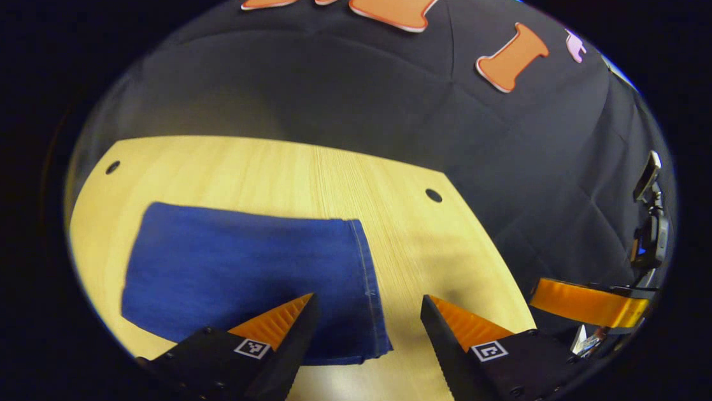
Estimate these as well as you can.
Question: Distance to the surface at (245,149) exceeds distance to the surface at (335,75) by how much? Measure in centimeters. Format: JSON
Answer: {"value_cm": 9.0}

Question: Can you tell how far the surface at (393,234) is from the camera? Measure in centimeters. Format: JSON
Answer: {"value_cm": 37.2}

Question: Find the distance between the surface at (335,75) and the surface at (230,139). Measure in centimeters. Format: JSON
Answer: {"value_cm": 29.6}

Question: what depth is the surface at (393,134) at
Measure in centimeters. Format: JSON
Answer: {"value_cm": 45.8}

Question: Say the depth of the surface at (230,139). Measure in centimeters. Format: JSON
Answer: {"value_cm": 41.0}

